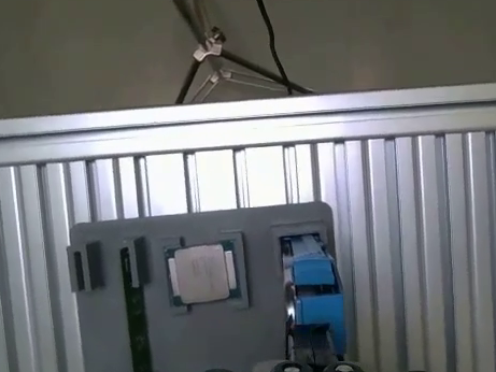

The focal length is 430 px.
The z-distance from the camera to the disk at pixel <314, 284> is 0.183 meters.
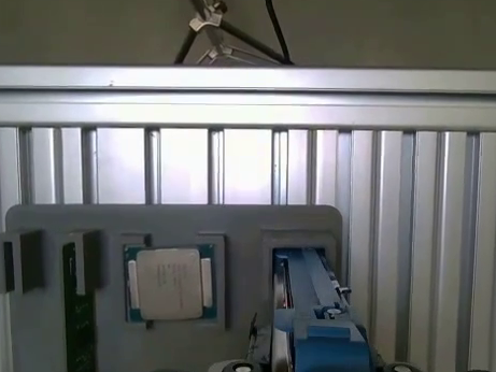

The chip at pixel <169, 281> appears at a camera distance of 0.246 meters.
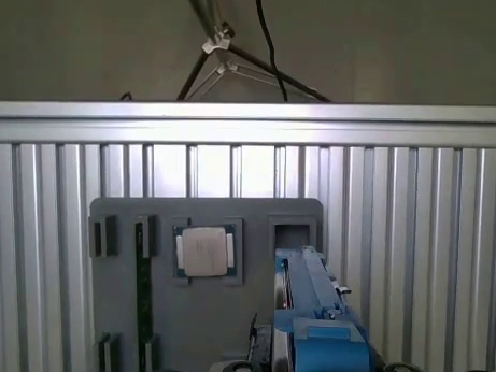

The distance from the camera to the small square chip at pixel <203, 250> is 0.363 meters.
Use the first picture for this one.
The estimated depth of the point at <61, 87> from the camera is 1.171 meters.
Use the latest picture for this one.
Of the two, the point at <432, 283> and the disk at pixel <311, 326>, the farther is the point at <432, 283>.
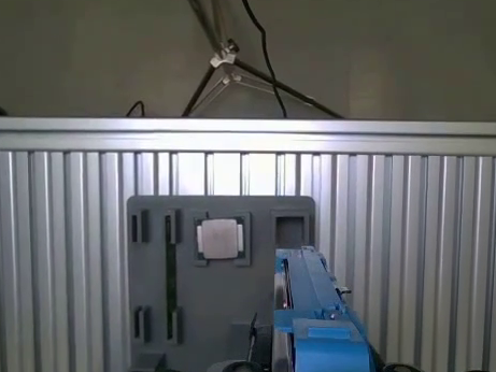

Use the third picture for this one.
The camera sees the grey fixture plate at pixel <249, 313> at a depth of 0.374 meters.
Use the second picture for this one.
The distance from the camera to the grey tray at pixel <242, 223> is 0.258 meters.
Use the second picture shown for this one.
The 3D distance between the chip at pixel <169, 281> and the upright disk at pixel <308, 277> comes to 0.095 meters.
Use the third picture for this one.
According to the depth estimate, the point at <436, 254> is 0.375 meters from the camera.
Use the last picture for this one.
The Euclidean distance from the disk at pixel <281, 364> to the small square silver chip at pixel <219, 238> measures 0.338 meters.
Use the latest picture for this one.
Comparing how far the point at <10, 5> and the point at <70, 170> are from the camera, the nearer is the point at <70, 170>.
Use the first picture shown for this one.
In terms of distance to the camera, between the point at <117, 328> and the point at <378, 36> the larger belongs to the point at <378, 36>.
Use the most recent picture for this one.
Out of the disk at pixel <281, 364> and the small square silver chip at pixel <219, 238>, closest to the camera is the disk.
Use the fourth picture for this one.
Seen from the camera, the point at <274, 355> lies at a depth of 0.121 meters.
